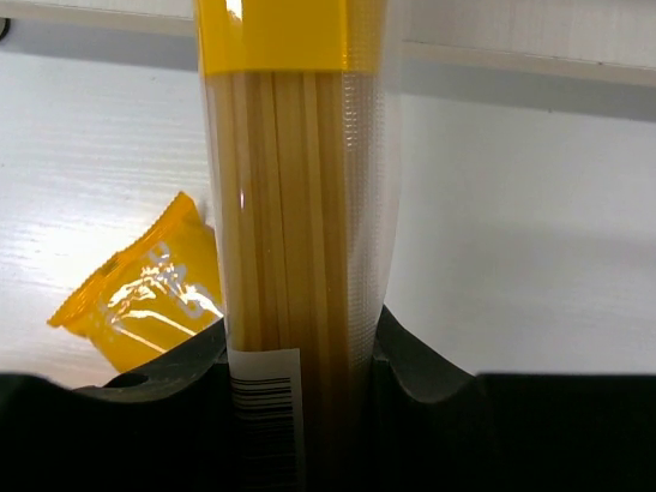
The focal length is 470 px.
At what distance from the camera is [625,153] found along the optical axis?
0.25m

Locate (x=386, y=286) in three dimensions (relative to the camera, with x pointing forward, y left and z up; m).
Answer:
(0.252, -0.031, -0.021)

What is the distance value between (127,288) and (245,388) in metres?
0.19

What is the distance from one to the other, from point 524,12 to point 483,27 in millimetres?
18

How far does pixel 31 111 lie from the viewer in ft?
0.87

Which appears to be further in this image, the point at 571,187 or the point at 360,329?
the point at 571,187

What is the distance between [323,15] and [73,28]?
0.856 ft

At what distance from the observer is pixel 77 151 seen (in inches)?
10.32

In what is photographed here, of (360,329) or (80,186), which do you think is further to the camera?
(80,186)

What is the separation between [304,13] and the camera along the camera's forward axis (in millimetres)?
69

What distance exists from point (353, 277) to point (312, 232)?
0.01m

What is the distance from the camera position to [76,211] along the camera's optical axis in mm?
260

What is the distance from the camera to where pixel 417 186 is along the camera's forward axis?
25.6 cm

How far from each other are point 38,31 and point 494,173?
27.1 cm

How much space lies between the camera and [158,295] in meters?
0.23

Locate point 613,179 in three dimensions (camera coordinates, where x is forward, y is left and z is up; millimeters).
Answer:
(253, -156, 36)

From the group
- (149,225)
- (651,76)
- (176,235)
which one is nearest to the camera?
(651,76)

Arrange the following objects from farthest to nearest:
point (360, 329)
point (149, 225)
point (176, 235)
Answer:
1. point (149, 225)
2. point (176, 235)
3. point (360, 329)

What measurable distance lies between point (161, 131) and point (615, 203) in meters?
0.25

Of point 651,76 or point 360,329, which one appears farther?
point 651,76

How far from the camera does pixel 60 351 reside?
0.840 feet

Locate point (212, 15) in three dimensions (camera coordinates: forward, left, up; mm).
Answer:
(70, 17, 35)

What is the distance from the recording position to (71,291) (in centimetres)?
25.8
